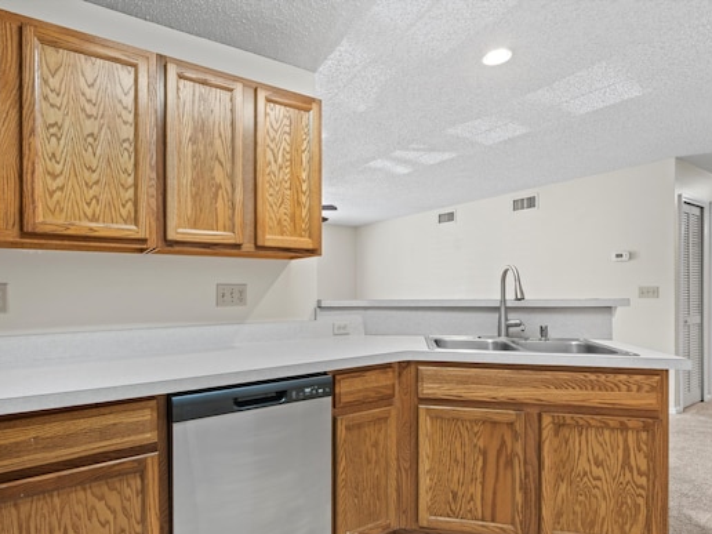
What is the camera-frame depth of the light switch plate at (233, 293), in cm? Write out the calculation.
Opposite edges: (215, 295), (247, 295)
Real span parallel to the image plane ≈ 16.0 cm
Span in pixels = 247 - 215 = 32 px
Focal length ≈ 450 px
Distance = focal length * real span / span in pixels = 450 * 16.0 / 32 = 225.0 cm
